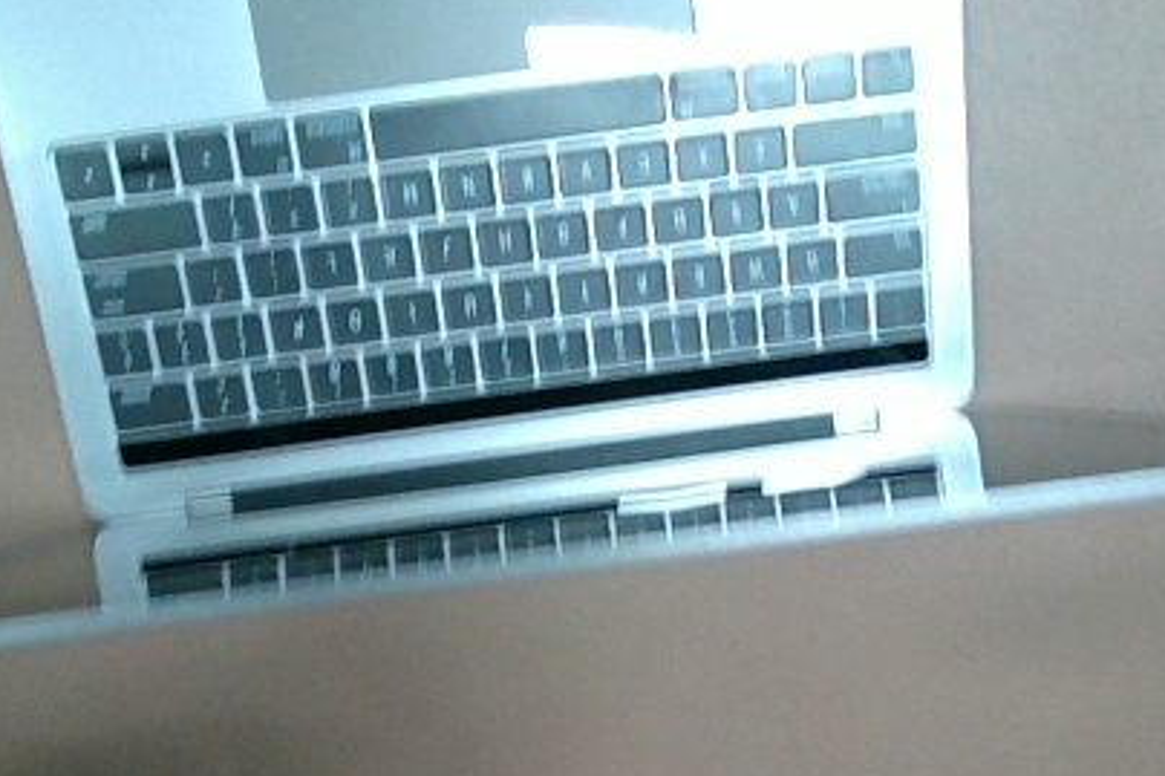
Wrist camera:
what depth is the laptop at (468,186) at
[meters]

0.355 meters

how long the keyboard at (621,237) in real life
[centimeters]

27.2 centimeters

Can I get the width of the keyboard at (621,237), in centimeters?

10.1 centimeters

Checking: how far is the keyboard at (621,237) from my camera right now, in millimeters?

362 millimeters

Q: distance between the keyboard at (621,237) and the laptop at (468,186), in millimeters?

52 millimeters

